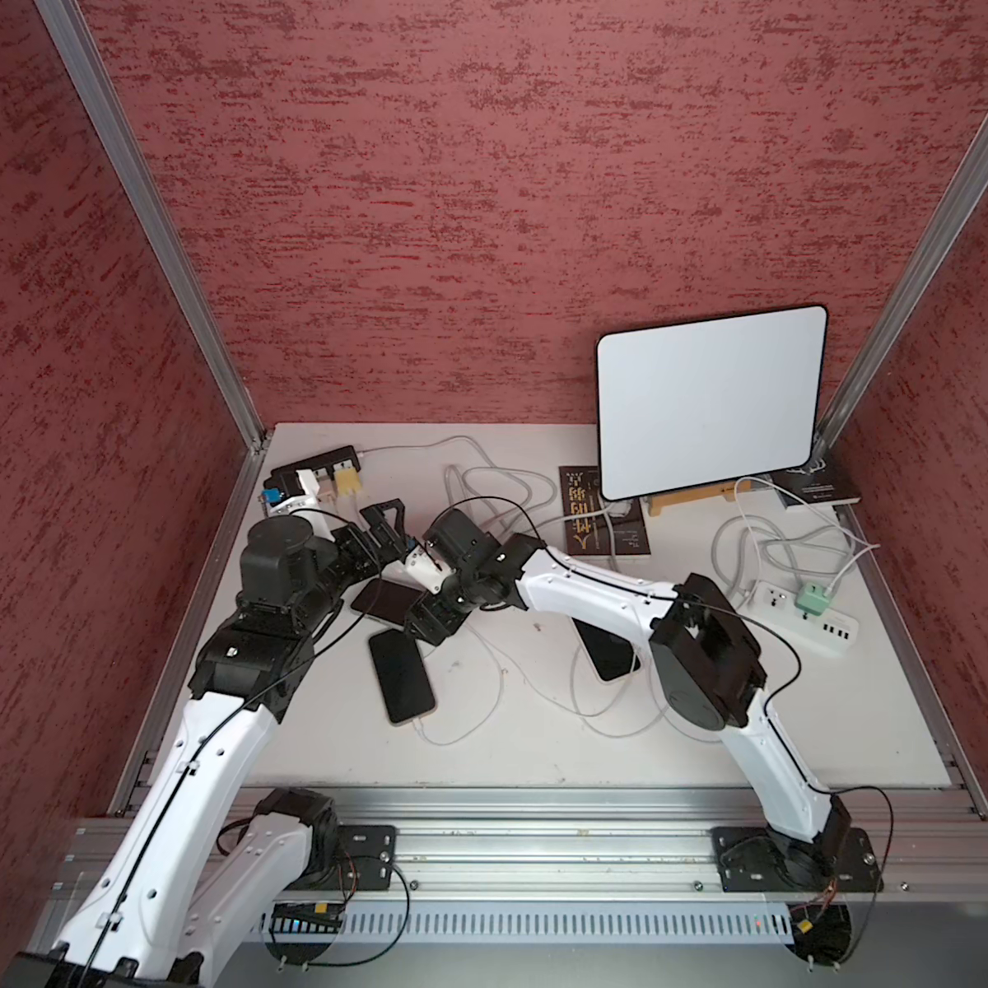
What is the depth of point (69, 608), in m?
0.753
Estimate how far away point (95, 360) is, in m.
0.800
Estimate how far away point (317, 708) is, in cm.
87.0
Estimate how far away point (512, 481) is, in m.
1.158
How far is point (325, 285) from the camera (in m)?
1.010
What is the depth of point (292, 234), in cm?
94.2
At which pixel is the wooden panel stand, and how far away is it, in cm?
(656, 505), 108.2 cm
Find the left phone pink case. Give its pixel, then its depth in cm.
(395, 651), 92.9 cm
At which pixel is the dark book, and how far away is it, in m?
(597, 525), 1.077 m
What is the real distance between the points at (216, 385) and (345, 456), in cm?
28.0
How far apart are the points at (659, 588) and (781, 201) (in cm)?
67.2
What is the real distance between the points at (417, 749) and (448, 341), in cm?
68.7
